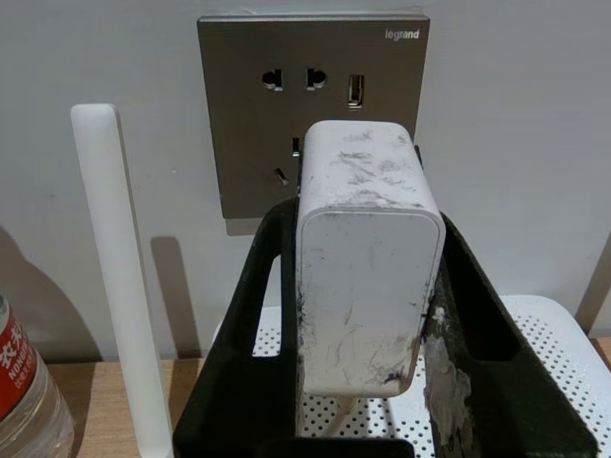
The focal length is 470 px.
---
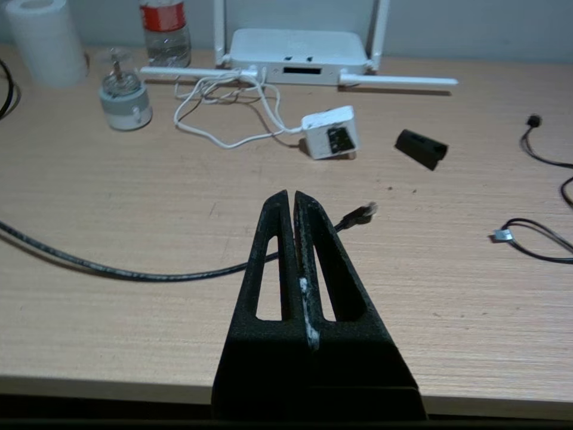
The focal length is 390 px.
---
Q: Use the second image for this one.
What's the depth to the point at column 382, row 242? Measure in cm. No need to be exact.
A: 37 centimeters.
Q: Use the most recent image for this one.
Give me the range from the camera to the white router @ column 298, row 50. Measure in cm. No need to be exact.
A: 58 centimeters.
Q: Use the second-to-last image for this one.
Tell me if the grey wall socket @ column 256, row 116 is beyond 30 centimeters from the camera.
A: No.
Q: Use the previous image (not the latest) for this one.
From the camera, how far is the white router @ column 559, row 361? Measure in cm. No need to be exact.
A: 23 centimeters.
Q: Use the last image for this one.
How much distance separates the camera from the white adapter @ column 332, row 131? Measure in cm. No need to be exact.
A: 44 centimeters.
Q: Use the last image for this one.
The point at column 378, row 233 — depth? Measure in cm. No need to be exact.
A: 38 centimeters.
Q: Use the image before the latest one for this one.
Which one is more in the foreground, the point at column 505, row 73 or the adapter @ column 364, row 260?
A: The adapter @ column 364, row 260.
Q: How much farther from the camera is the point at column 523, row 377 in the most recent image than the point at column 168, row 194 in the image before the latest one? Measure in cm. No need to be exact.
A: 7 centimeters.
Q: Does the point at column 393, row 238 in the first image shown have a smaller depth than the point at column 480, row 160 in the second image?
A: Yes.
